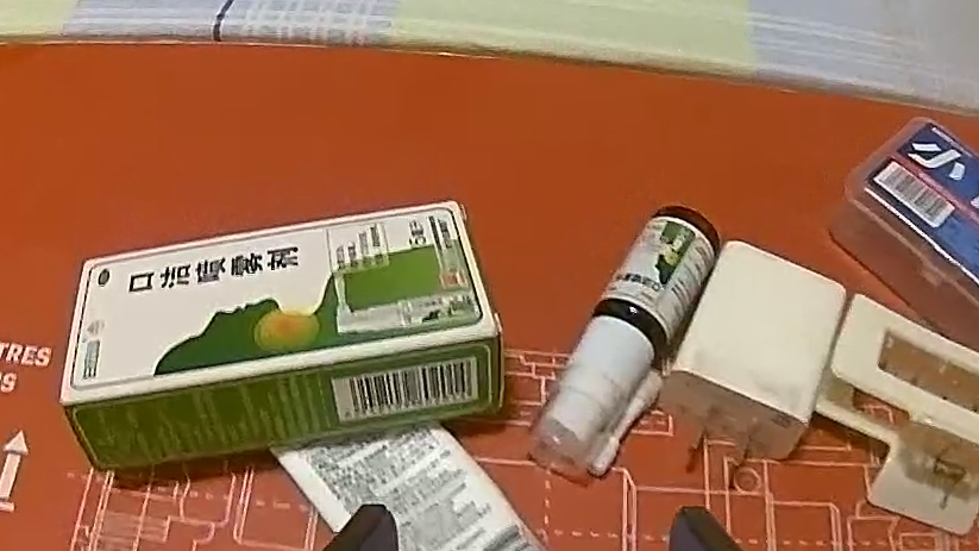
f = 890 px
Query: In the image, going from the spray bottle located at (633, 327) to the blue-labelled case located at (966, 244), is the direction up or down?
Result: Up.
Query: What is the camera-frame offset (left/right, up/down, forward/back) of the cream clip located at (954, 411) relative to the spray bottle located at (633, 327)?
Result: Right: 9.1 cm; down: 2.4 cm; back: 1.5 cm.
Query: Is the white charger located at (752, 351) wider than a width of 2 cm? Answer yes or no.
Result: Yes.
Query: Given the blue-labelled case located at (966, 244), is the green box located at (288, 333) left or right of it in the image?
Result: Left.
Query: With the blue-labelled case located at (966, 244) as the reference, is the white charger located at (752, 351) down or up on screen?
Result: Down.
